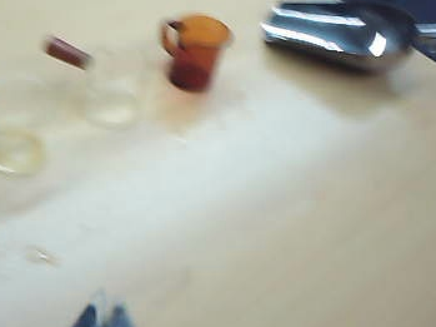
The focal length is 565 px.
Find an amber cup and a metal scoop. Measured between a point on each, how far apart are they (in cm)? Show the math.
Amber cup: pixel (196, 50), depth ≈ 55.5 cm
Metal scoop: pixel (347, 34), depth ≈ 66.8 cm
Offset in the image plane ≈ 18.8 cm
Depth offset = 66.8 − 55.5 = 11.3 cm
Total distance = √(offset in the image plane² + depth offset²) = √(18.8² + 11.3²) = 21.9 cm
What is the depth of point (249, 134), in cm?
55.8
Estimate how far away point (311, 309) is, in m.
0.422
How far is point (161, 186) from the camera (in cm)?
48.8
